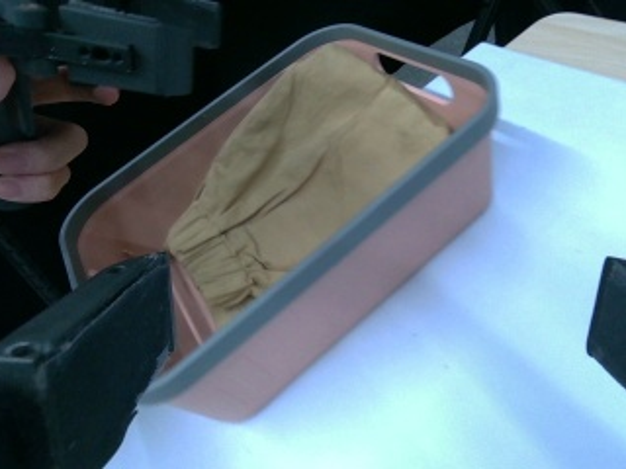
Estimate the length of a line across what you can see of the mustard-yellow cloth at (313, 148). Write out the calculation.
Real size ≈ 21.2 cm
Endpoints: (181, 261), (394, 80)
Size in the image = √((394 - 181)² + (261 - 80)²) = 280 px
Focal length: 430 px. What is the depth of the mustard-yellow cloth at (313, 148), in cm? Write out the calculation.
Distance = focal length · real size / size in the image = 430 · 21.2 / 280 = 32.6 cm
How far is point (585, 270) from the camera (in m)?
0.248
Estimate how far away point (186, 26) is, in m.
0.232
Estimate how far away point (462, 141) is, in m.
0.227
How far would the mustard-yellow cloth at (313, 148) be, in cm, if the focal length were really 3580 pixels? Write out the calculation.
Distance = focal length · real size / size in the image = 3580 · 21.2 / 280 = 271.1 cm
